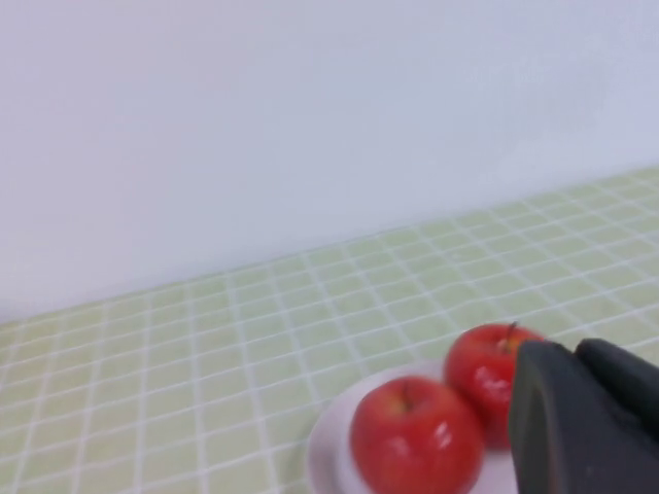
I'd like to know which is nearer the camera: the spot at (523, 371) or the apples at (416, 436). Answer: spot at (523, 371)
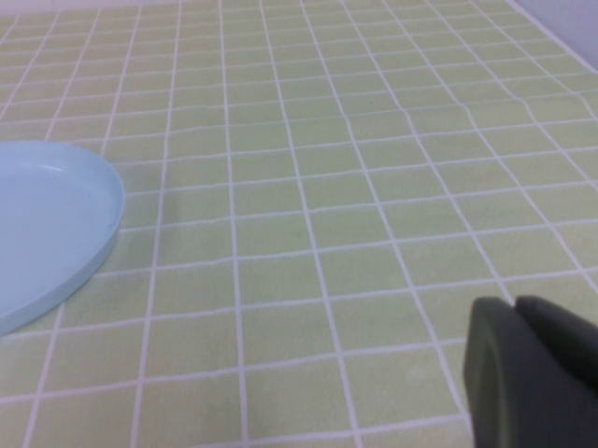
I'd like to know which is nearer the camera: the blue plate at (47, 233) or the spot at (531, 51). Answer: blue plate at (47, 233)
